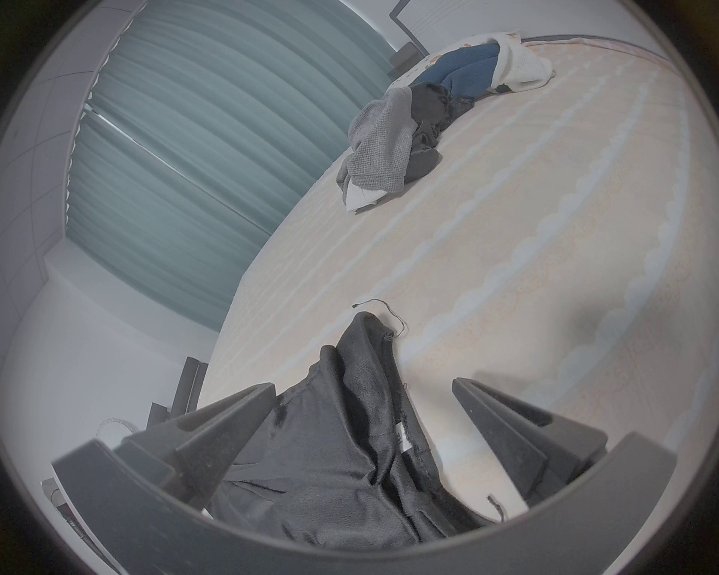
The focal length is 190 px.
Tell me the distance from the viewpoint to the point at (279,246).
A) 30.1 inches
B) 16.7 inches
A)

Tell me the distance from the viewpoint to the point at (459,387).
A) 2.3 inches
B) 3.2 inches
B)

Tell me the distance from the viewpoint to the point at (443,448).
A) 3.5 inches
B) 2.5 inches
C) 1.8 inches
A)

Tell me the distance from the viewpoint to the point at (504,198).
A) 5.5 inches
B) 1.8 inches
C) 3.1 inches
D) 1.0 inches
A)

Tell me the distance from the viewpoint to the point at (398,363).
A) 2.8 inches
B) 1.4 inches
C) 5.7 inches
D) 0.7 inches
C)

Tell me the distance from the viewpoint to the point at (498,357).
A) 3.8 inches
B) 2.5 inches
A)

